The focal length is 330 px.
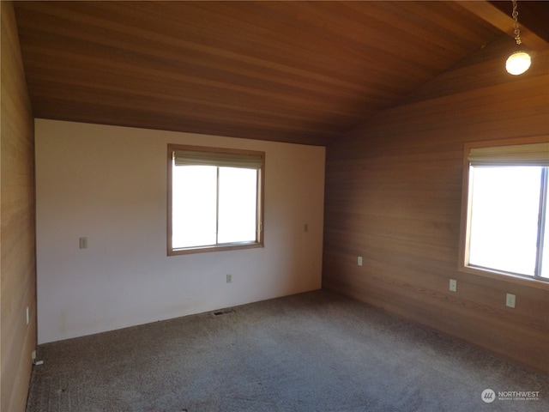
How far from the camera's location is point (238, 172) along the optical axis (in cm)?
438

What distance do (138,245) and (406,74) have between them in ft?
11.2

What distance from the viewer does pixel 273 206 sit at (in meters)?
4.66

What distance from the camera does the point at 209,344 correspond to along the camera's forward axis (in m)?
3.32

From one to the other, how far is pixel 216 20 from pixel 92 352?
10.1ft

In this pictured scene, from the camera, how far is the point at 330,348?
329cm

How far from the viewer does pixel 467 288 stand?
337 centimetres

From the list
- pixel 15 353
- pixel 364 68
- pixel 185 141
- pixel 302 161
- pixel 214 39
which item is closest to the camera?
pixel 15 353

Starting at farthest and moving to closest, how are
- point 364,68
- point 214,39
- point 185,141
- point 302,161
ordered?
point 302,161, point 185,141, point 364,68, point 214,39

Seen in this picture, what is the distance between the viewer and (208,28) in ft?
7.72

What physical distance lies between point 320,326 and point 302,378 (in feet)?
3.51

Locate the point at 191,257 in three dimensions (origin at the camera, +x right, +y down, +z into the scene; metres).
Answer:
(-1.01, 0.63, 4.06)

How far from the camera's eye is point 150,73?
9.05 feet

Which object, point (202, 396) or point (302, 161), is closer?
point (202, 396)

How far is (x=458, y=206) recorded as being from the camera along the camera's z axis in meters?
3.43

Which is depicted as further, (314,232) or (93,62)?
(314,232)

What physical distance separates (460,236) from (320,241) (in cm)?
215

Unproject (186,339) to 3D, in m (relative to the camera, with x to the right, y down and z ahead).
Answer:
(-0.91, 1.37, 3.42)

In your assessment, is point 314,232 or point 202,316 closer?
point 202,316

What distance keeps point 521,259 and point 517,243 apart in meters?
0.15

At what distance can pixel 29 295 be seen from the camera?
2660 mm

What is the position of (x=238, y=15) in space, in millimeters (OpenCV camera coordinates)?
(-250, -1305, 2281)

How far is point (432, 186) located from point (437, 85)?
3.59ft
